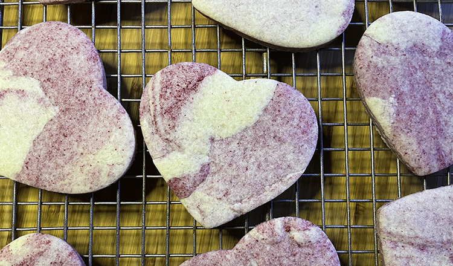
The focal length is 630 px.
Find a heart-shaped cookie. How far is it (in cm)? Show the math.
Position in the image: (226, 138)
Endpoints: (140, 110), (307, 165)
Apparent size = √((307 - 140)² + (165 - 110)²) = 176 px
Physical size ≈ 7.2 cm
Depth = focal length × physical size / apparent size = 630 × 7.2 / 176 = 25.8 cm
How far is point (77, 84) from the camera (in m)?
0.259
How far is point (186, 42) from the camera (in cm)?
28.1
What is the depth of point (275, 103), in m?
0.259
